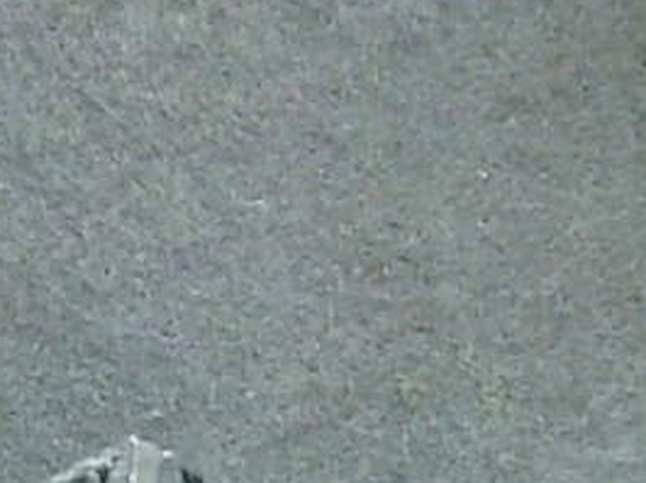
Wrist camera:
Q1. Depth to the point at <520, 179>, please. Use millimeters.
A1. 156

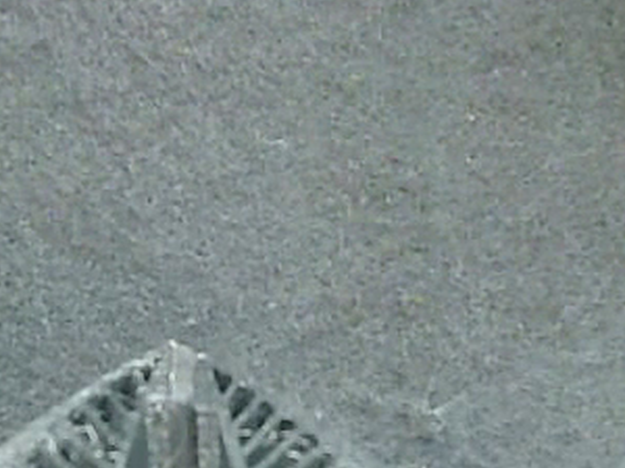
Q2. Depth to the point at <386, 371>, please. Use millimeters.
A2. 148

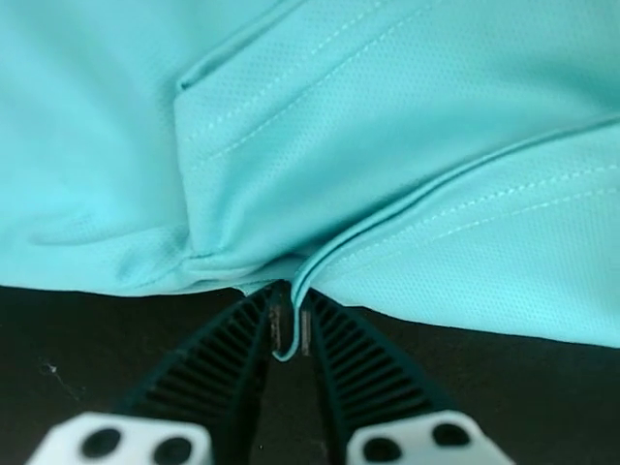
Q3. Depth to the point at <360, 400>, please. Use millimeters.
A3. 86

